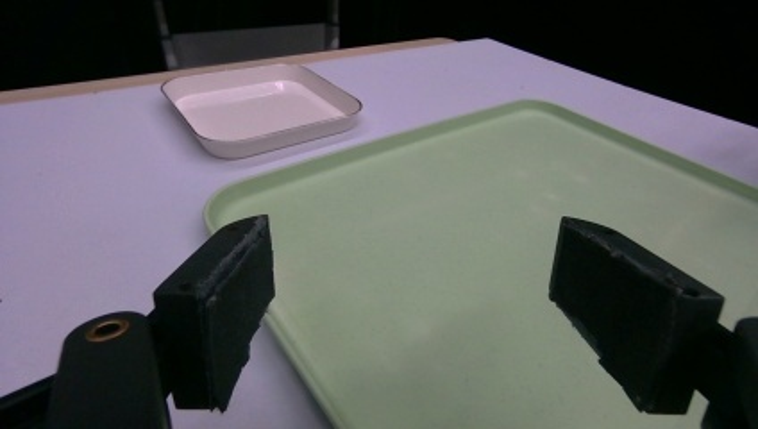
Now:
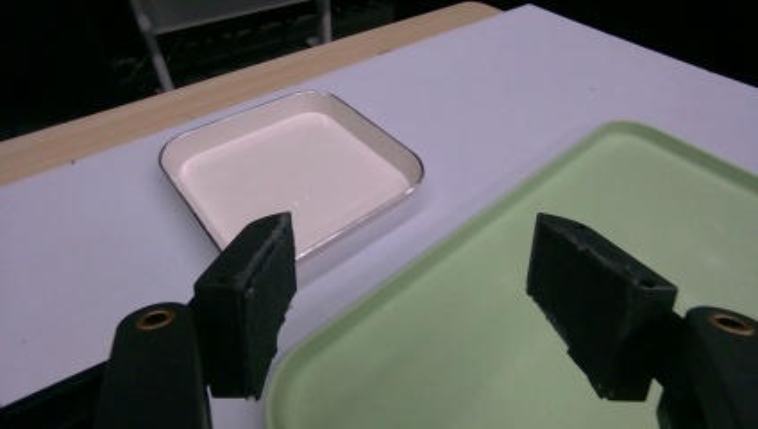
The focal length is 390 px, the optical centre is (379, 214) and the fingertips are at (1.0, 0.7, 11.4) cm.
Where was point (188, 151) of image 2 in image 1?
[186, 89]
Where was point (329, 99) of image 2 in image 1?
[301, 70]
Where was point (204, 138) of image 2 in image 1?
[199, 83]
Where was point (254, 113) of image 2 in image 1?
[241, 72]
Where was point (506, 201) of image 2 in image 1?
[422, 130]
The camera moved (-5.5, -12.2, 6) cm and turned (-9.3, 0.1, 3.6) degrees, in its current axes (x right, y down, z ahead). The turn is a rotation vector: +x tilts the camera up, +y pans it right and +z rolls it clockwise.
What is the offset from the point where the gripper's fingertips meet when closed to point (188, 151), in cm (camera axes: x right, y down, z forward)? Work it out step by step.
Match in image 1: (186, 89)
Lens distortion: small
With the camera's turn undone = (186, 89) rotated by (9.3, -0.1, -3.6) degrees = (162, 28)
Shift in y = 28 - 151 = -123 px
Pixels from centre = 28 - 214 = -186 px
Depth = (focal length * move down - pixels from centre * move ahead) / shift = (390 * (-12.2) - (-186) * 6) / (-123) = (-4758 - (-1116)) / (-123) = -3642 / (-123) = 29.6 cm
Right of the camera: about -14.6 cm
Down from the camera: about -4.9 cm
Offset = (right, down, depth) - fingertips = (-14.6, -4.9, 29.6) - (1.0, 0.7, 11.4) = (-15.6, -5.6, 18.2) cm
Would closing now pinch that exact spot? no
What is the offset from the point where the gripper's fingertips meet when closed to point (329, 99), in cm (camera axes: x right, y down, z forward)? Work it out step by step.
Match in image 1: (301, 70)
Lens distortion: small
With the camera's turn undone = (301, 70) rotated by (9.3, -0.1, -3.6) degrees = (283, -1)
Shift in y = -1 - 99 = -100 px
Pixels from centre = -1 - 214 = -215 px
Depth = (focal length * move down - pixels from centre * move ahead) / shift = (390 * (-12.2) - (-215) * 6) / (-100) = (-4758 - (-1290)) / (-100) = -3468 / (-100) = 34.7 cm
Right of the camera = (x - centre x) * depth / focal length = (329 - 379) * 34.7 / 390 = -4.4 cm
Down from the camera = (y - centre y) * depth / focal length = (99 - 214) * 34.7 / 390 = -10.2 cm
Offset = (right, down, depth) - fingertips = (-4.4, -10.2, 34.7) - (1.0, 0.7, 11.4) = (-5.4, -10.9, 23.3) cm
Would closing now pinch that exact spot? no
